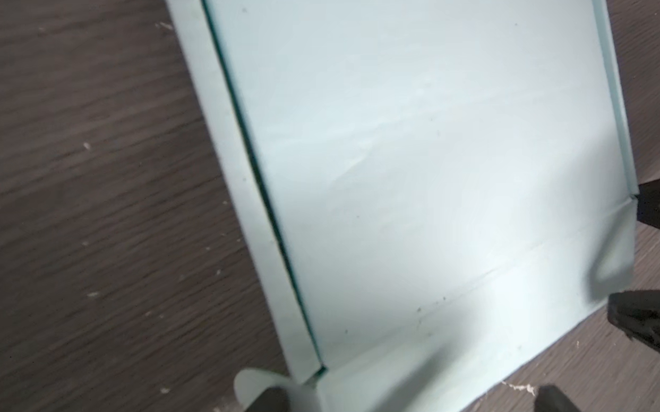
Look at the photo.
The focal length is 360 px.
Prompt: Give me the range from the camera to the spot at pixel (497, 55).
Response: About 0.109 meters

Prompt: quick check: the spot at pixel (277, 9) or the spot at pixel (571, 62) closer to cam?
Response: The spot at pixel (277, 9)

Prompt: Give me the depth of the spot at pixel (380, 95).
Response: About 0.098 meters

Prompt: At what distance from the camera does the spot at pixel (222, 59) appear?
Response: About 0.088 meters

Prompt: How far away does the spot at pixel (351, 93) sit from the point where this was shot?
Response: About 0.095 meters

Prompt: What depth does the camera see the spot at pixel (147, 46) at?
Response: About 0.122 meters

